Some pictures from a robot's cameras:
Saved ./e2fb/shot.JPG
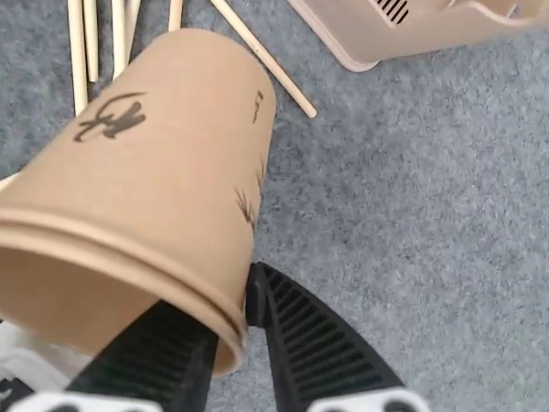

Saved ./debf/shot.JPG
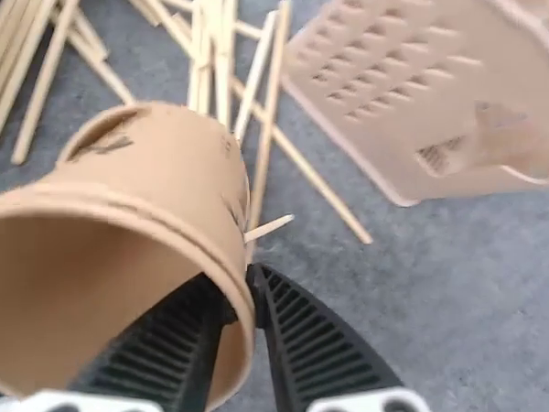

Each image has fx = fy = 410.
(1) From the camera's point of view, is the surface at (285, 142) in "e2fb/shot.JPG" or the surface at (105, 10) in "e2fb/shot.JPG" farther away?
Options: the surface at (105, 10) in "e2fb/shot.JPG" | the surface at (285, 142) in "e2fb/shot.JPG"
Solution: the surface at (285, 142) in "e2fb/shot.JPG"
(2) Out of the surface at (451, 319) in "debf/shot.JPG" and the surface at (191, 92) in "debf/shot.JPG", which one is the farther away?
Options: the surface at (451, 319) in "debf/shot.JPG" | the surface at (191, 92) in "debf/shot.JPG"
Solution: the surface at (451, 319) in "debf/shot.JPG"
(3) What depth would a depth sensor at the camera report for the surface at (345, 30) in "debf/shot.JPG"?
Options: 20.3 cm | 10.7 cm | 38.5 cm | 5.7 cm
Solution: 20.3 cm
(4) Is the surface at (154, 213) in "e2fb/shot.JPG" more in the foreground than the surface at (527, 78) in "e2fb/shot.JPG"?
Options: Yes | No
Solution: Yes
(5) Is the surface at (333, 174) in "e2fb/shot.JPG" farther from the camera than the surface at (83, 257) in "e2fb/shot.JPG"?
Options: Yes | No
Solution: Yes
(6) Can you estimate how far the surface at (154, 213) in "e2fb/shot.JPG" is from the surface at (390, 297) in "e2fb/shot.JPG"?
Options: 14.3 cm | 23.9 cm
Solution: 23.9 cm
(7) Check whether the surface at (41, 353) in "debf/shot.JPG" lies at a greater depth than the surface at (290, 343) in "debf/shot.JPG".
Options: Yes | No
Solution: Yes
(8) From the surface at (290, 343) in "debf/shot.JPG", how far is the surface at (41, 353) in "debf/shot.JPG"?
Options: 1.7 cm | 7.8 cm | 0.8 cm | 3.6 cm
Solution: 7.8 cm
